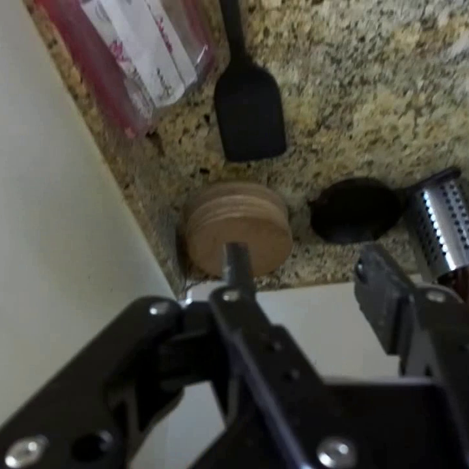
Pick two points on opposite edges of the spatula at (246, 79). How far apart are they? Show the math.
Actual size ~ 7.8 cm
Endpoints: (216, 83), (272, 76)
Size in pixels = sqrt((272 - 216)**2 + (83 - 76)**2) = 56 px
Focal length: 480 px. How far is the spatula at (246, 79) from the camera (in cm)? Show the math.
Depth = focal length * actual size / size in pixels = 480 * 7.8 / 56 = 66.9 cm
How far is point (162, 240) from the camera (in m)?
0.795
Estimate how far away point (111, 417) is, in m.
0.086
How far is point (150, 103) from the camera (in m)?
0.594
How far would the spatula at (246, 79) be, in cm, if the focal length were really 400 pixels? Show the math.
Depth = focal length * actual size / size in pixels = 400 * 7.8 / 56 = 55.7 cm
